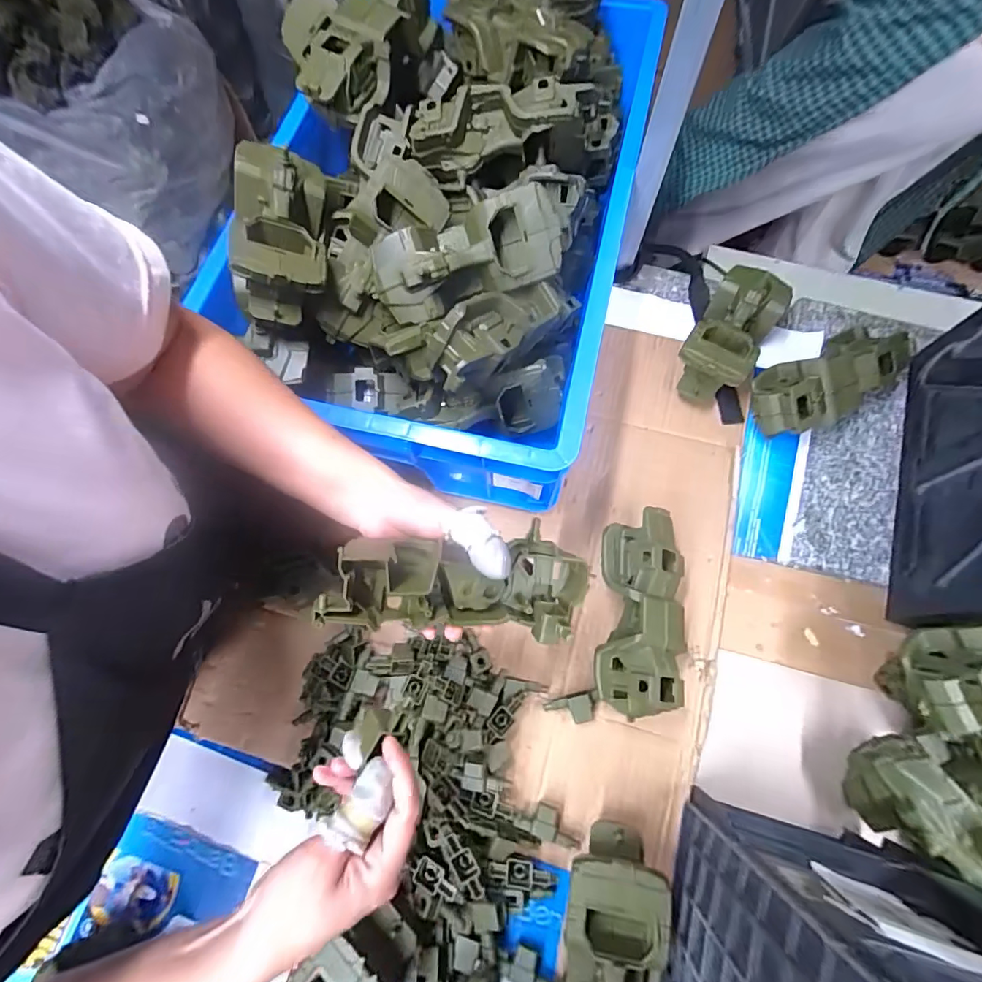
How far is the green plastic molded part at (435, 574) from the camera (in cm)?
32.6
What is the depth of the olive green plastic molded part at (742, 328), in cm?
55.9
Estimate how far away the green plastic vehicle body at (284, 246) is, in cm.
43.1
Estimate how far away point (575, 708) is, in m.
0.45
